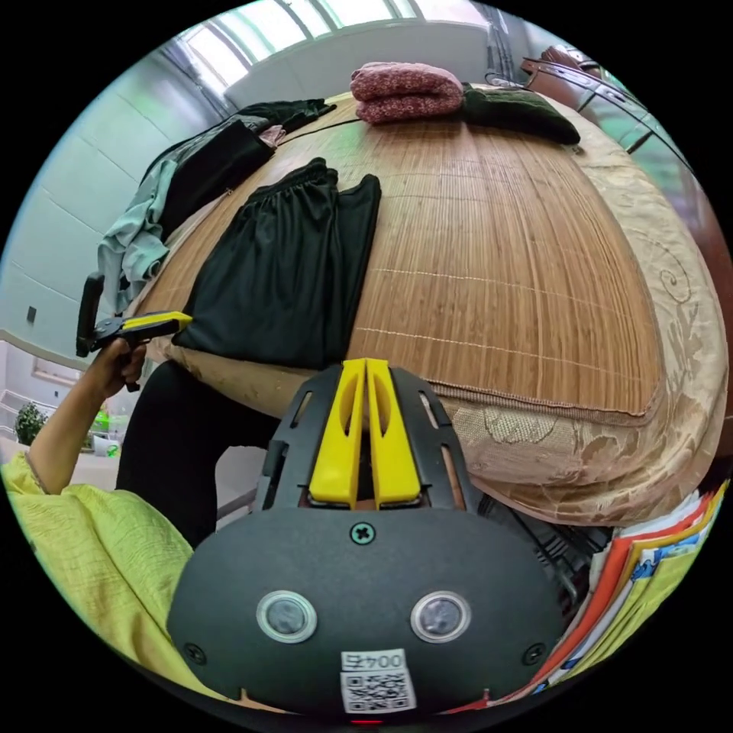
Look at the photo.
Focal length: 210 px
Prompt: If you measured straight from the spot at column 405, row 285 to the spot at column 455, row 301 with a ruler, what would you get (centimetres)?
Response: 6.6

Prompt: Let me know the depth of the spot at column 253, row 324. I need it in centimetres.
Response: 27.2

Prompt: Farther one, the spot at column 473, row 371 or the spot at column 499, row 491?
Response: spot at column 499, row 491

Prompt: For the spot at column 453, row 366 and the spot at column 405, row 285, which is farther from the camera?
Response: spot at column 405, row 285

